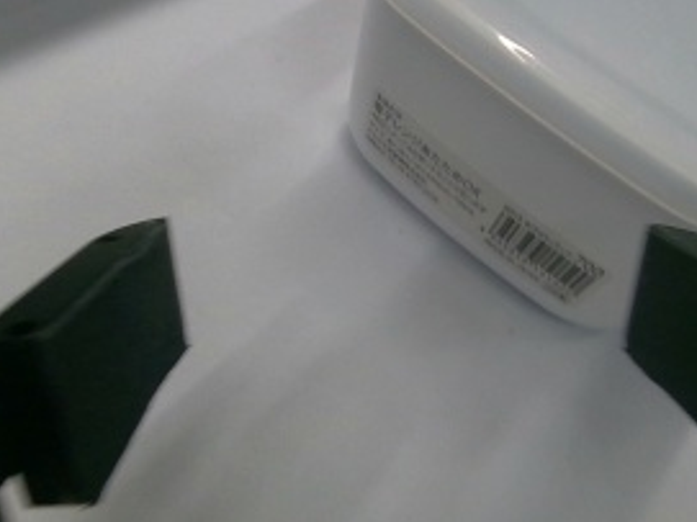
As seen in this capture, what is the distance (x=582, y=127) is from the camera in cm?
10.0

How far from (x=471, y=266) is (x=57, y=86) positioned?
0.416ft

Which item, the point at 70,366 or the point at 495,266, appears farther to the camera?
the point at 495,266

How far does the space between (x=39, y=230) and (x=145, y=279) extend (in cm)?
6.7

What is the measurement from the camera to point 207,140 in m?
0.158

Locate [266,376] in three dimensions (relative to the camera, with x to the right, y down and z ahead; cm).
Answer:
(-1.9, 2.6, 12.7)

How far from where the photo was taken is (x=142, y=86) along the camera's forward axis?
164 millimetres

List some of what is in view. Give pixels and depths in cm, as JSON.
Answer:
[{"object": "container", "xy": [621, 122], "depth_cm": 9.7}]

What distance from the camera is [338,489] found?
117mm

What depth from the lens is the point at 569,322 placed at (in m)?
0.146

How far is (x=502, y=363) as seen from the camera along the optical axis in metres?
0.137

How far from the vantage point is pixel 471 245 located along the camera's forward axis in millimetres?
145

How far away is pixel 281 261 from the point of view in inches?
5.59

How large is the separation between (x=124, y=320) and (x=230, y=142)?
8.9 cm

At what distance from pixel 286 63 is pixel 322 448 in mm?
120

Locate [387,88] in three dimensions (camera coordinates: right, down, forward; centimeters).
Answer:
(0.9, -4.1, 13.2)

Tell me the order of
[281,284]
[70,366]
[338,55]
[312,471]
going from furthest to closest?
[338,55] → [281,284] → [312,471] → [70,366]

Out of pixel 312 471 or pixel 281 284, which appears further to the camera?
pixel 281 284
